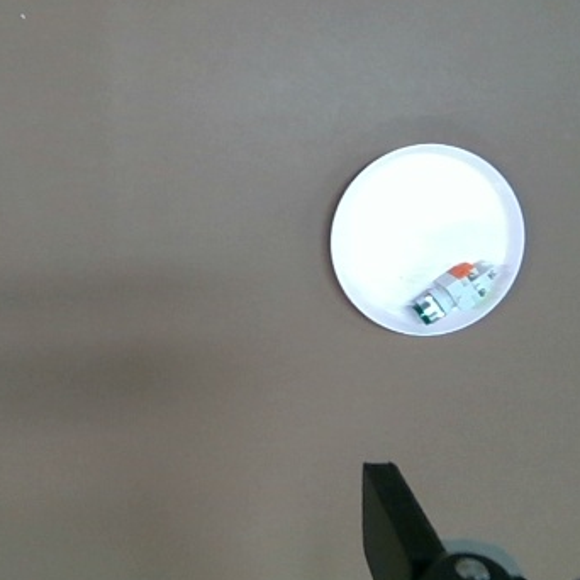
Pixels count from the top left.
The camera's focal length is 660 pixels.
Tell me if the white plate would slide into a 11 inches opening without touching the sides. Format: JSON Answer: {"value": true}
